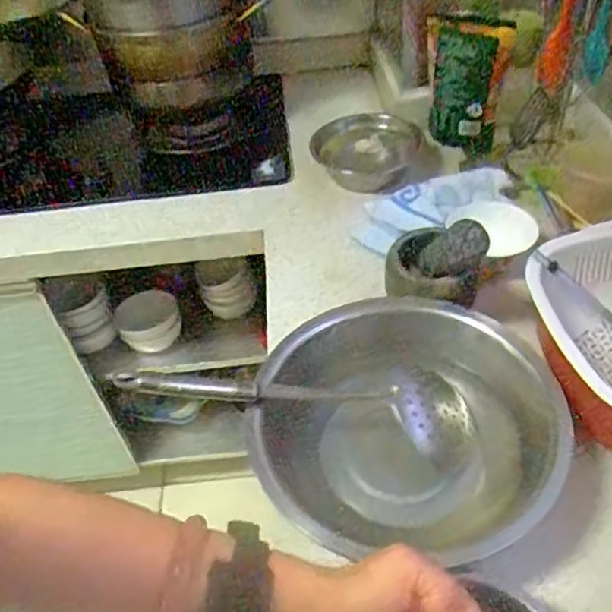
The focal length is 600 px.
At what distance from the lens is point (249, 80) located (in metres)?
1.068

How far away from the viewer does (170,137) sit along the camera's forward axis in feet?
3.721

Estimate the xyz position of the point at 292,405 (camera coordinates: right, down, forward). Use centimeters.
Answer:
(-1.3, 9.6, 57.2)

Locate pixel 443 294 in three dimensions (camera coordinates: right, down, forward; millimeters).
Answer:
(147, -12, 636)

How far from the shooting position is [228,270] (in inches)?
44.94

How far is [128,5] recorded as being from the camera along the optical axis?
88.7cm

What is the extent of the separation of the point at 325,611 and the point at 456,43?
0.803 meters

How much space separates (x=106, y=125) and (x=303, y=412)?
0.825m

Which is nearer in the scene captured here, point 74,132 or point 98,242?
point 98,242

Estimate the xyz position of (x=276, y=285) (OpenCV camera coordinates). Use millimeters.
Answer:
(-41, -27, 811)

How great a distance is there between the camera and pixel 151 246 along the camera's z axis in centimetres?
88.0

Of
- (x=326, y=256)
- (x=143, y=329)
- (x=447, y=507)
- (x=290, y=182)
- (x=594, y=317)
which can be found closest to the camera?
(x=447, y=507)

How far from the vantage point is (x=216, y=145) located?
1183mm

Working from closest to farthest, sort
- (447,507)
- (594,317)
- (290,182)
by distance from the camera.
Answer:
(447,507)
(594,317)
(290,182)

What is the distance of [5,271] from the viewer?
35.61 inches

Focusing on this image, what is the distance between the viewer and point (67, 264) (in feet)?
2.963

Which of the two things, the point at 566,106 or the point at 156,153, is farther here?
the point at 156,153

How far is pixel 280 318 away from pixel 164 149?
0.555 metres

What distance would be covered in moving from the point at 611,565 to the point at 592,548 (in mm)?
18

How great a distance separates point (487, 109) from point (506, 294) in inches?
13.14

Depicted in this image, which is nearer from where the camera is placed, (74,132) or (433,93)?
(433,93)

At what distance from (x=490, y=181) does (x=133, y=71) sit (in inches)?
24.06

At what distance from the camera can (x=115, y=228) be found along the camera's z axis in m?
0.909
